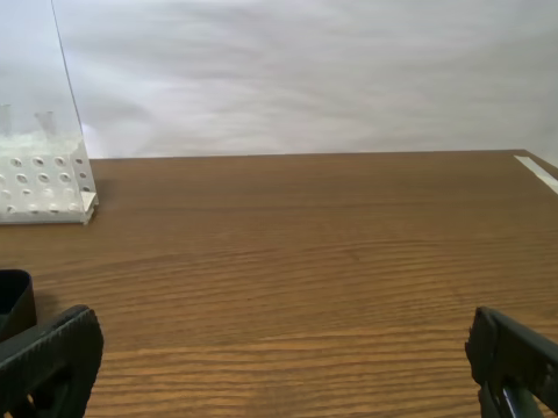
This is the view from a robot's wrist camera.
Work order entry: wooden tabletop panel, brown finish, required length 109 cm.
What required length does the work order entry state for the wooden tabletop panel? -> The work order entry states a required length of 109 cm.
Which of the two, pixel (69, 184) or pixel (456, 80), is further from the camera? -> Pixel (456, 80).
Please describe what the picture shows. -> The picture shows a mostly bare brown wood-grain surface before a white backdrop, with a white perforated object and part of a dark object at the left and black gripper fingers at the lower corners.
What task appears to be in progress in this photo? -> No specific task is evident, as the gripper is open and holds nothing visible between its fingers.
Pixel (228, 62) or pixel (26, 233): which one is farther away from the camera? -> Pixel (228, 62).
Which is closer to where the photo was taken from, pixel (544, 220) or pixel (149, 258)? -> Pixel (149, 258).
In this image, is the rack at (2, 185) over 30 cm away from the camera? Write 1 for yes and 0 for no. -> 1
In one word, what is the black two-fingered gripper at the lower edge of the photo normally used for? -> Grasping
